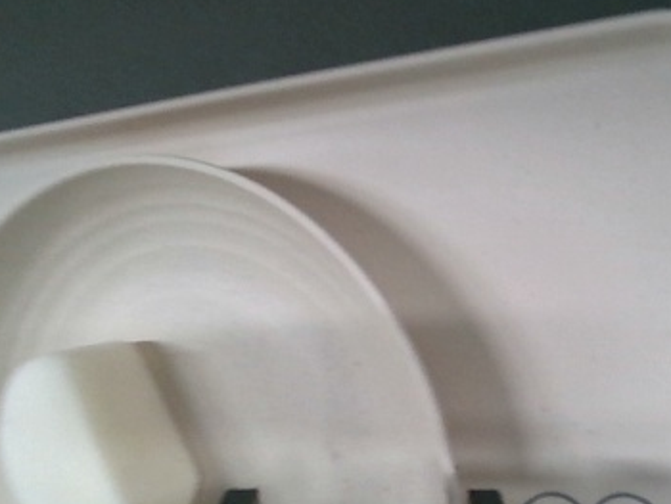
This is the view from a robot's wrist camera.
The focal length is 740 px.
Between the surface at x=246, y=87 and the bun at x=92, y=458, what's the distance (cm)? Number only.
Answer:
11.4
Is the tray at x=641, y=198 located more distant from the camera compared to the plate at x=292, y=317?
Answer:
nope
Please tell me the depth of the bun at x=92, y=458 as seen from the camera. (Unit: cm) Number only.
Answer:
20.7
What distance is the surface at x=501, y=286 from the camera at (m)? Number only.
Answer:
0.193
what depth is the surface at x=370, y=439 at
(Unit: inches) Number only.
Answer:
8.2
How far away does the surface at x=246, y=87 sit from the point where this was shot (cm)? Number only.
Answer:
22.1
